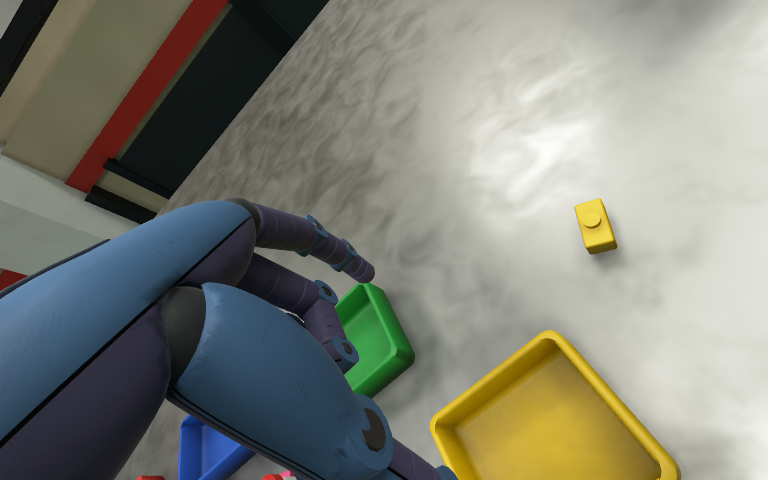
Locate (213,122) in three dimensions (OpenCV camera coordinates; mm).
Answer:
(-1064, -733, 2280)

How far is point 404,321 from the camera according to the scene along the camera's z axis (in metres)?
0.376

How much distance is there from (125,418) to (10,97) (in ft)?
9.399

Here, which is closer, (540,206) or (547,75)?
(540,206)

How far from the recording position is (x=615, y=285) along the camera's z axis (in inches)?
10.56

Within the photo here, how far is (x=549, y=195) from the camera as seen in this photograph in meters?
0.333

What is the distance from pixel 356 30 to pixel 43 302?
86.7 cm

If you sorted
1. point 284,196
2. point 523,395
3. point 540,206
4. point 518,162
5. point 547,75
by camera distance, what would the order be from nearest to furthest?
point 523,395 < point 540,206 < point 518,162 < point 547,75 < point 284,196

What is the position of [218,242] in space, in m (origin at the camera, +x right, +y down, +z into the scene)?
(-0.045, 0.001, 0.100)

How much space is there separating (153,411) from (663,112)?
1.256 ft

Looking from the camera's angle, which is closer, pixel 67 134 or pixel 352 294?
pixel 352 294

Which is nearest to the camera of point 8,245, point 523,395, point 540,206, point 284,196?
point 523,395

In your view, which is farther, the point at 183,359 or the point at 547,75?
the point at 547,75

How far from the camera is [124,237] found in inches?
3.42

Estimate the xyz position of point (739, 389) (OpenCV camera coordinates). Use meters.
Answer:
(0.201, 0.085, 0.207)

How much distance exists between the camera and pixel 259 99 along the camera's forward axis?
1.030 meters

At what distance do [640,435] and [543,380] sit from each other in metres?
0.074

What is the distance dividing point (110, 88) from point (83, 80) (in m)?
0.118

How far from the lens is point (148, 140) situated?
2.213m

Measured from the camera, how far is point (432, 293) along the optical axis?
369 mm

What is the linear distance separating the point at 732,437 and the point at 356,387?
25.6cm

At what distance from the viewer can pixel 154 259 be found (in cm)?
8.1

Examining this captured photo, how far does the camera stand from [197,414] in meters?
0.080
